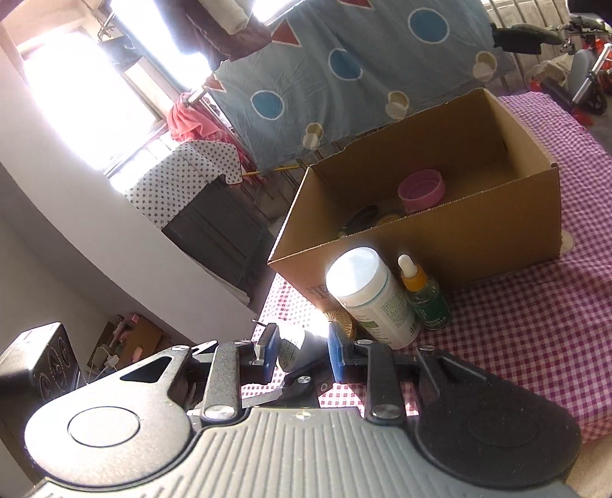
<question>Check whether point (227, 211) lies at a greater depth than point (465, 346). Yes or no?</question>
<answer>yes</answer>
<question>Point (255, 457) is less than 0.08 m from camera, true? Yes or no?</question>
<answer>yes</answer>
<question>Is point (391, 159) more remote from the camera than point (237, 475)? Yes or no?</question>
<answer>yes</answer>
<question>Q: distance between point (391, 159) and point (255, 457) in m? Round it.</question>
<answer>0.42 m</answer>
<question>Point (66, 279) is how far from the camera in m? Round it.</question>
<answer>0.96 m</answer>
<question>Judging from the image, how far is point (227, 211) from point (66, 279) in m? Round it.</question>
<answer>0.85 m</answer>
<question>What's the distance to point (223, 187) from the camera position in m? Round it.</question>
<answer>1.31 m</answer>
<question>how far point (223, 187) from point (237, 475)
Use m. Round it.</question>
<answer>1.38 m</answer>
